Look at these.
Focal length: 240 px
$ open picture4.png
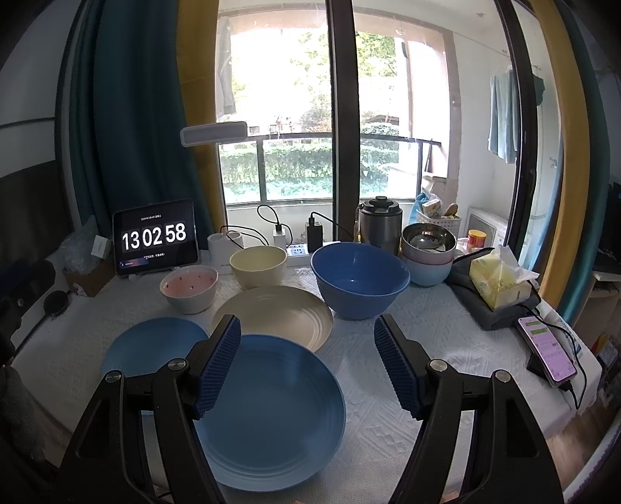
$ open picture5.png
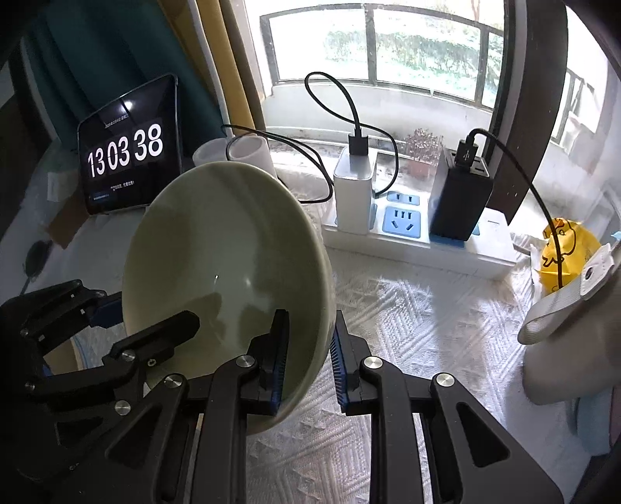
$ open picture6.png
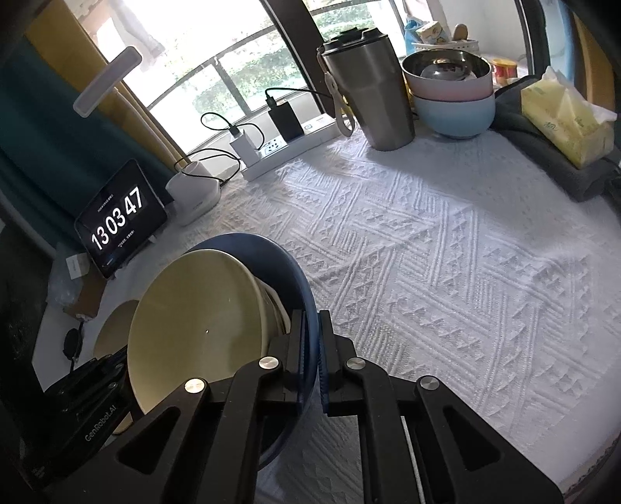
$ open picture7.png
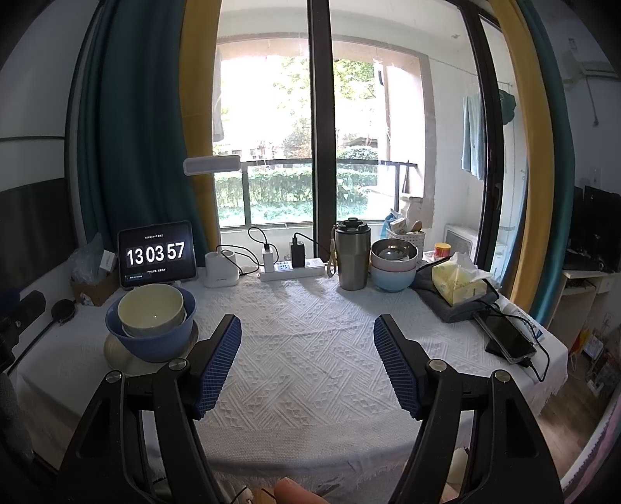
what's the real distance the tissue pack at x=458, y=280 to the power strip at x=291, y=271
17 inches
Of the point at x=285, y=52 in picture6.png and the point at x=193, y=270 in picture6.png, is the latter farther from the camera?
no
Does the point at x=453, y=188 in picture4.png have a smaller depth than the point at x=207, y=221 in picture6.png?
no
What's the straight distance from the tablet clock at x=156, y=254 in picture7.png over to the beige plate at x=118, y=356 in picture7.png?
15 inches
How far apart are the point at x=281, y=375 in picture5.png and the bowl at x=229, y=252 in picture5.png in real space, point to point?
3 inches
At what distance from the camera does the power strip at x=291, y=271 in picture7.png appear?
26 inches
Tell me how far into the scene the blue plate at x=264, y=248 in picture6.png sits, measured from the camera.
6 inches
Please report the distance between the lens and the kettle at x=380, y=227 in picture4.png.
17 inches
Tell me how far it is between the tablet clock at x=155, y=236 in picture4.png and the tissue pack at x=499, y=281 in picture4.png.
31 inches
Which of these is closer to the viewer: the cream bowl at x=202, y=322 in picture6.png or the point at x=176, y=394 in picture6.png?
the point at x=176, y=394 in picture6.png
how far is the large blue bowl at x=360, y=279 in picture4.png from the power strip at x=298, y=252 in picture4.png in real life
8 inches
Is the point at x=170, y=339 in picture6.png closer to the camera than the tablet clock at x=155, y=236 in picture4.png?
yes
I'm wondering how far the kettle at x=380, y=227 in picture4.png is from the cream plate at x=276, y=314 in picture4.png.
10 inches
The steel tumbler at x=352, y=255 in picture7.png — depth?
22 inches
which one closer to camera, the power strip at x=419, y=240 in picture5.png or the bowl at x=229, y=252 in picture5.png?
the bowl
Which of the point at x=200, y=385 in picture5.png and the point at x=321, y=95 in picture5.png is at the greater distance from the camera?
the point at x=321, y=95 in picture5.png
